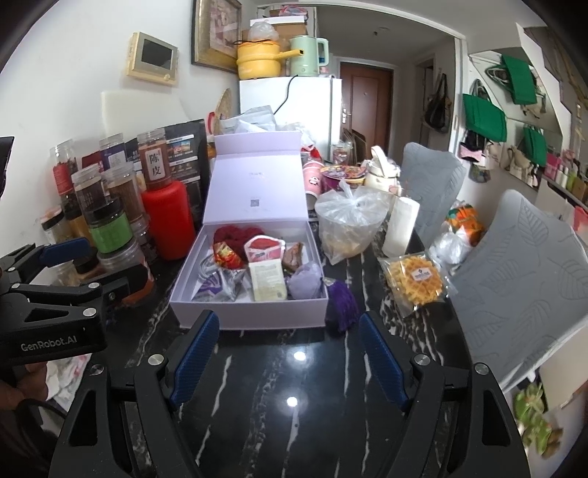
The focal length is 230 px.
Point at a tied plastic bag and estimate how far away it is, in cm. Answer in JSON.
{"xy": [350, 216], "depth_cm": 40.1}
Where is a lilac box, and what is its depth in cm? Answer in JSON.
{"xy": [256, 183], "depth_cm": 50.1}
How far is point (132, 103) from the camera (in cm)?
40.8
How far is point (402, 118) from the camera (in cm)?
272.6
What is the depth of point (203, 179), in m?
0.500
